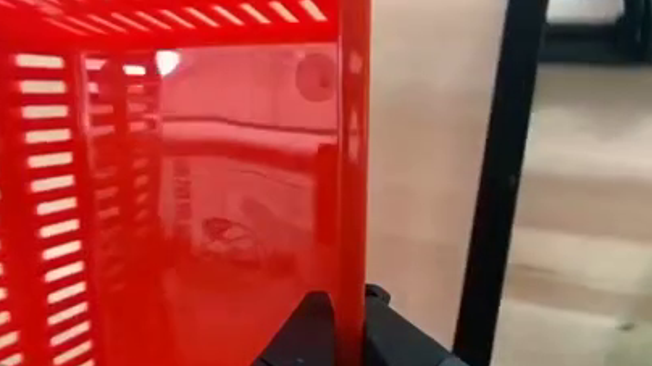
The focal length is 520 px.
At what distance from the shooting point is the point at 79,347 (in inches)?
6.85

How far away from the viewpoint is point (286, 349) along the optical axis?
2.96 inches

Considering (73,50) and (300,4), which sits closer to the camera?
(300,4)

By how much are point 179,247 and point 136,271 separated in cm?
1.9

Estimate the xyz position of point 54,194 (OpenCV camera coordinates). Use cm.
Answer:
(-9.0, 0.4, 16.6)

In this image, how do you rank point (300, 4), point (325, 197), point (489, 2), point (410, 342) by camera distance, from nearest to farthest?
point (410, 342) < point (300, 4) < point (325, 197) < point (489, 2)

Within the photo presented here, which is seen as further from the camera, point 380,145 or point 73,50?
point 380,145

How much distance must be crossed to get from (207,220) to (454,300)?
89 mm

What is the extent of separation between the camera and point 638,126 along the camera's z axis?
0.31 metres

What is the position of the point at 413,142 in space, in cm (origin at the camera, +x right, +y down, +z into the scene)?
(3.2, -1.4, 19.6)

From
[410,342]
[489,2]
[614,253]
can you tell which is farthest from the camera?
[614,253]

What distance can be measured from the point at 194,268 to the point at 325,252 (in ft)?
0.15

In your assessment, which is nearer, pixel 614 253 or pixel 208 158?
pixel 208 158

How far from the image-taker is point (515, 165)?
157 millimetres

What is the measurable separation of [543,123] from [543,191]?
0.04m

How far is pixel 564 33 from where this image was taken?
31.3 cm

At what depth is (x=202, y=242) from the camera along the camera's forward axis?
0.18 meters

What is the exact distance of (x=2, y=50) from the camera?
15.2cm

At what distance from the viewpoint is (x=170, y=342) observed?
18.2 cm

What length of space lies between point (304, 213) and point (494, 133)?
6.2 centimetres

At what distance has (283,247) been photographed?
0.564 feet

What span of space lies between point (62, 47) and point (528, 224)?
0.880 feet

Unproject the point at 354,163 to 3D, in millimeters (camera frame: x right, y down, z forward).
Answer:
(4, -3, 83)
